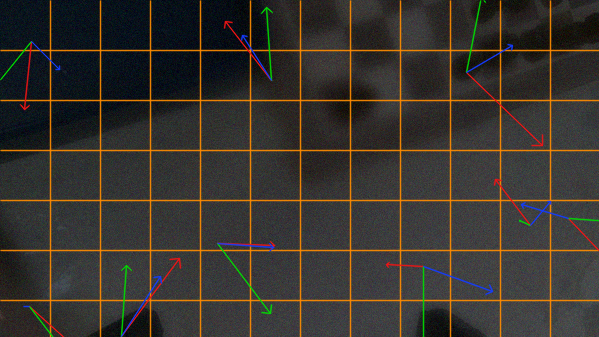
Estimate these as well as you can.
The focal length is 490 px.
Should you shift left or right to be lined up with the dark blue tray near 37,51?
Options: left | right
left
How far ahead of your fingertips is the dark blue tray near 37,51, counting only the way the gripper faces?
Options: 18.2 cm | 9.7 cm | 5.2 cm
18.2 cm
